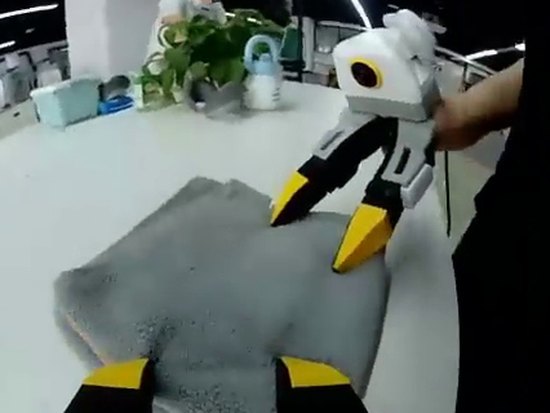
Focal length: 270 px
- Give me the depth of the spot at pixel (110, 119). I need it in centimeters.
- approx. 61.8 cm
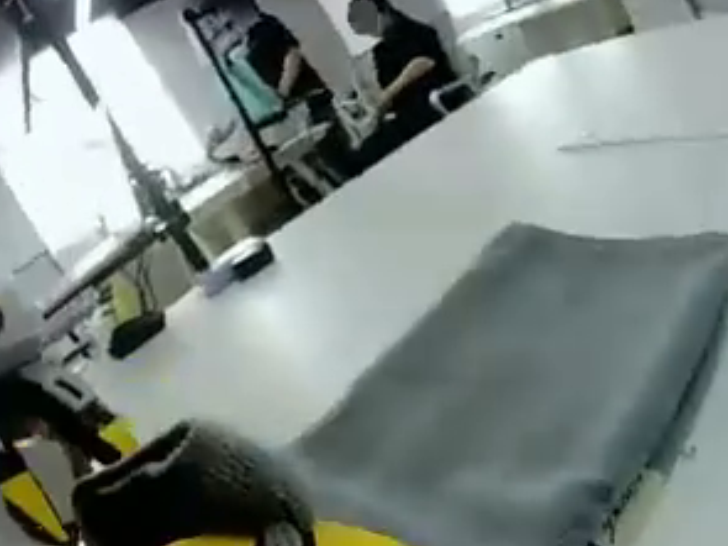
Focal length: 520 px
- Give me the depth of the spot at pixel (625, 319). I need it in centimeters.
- approx. 26.1 cm
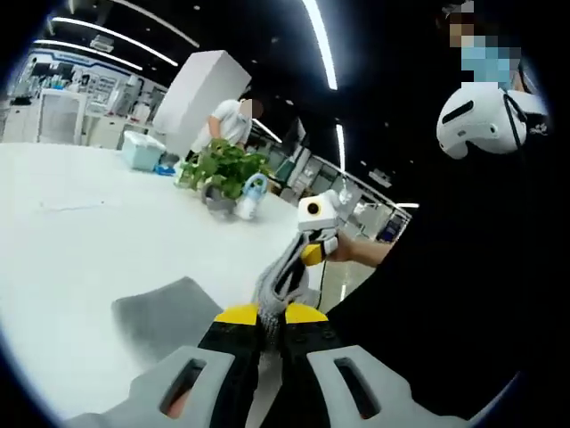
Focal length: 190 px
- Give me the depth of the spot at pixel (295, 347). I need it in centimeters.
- approx. 6.2 cm
